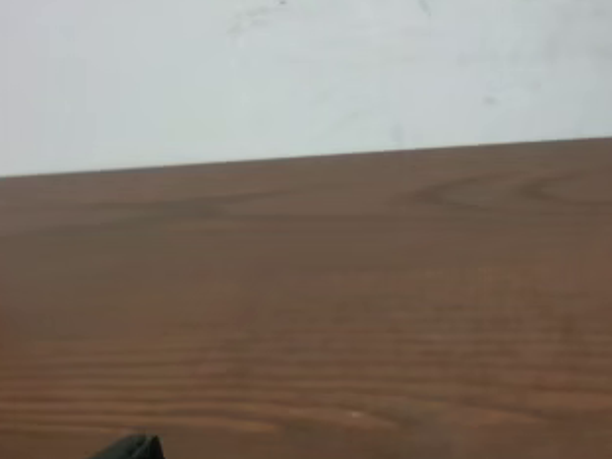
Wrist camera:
Q1. In terms of distance to the camera, which is greater: the surface at (x=457, y=160) or the surface at (x=380, y=456)?
A1. The surface at (x=457, y=160) is more distant.

Q2. What's the camera depth reading for the surface at (x=79, y=249) (millimetres)?
A2. Somewhere near 547 mm.

Q3. what depth is the surface at (x=557, y=174) at
Answer in millimetres.
A3. That's 520 mm.

Q4. distance camera the surface at (x=111, y=152)
Answer in millimetres.
A4. It's 681 mm away.

Q5. Along the viewing direction, how far away is the surface at (x=471, y=14) (millimetres)?
A5. 544 mm or so.

Q6. How far away from the viewer does the surface at (x=235, y=113) sit (millimetres)?
A6. Maybe 632 mm.

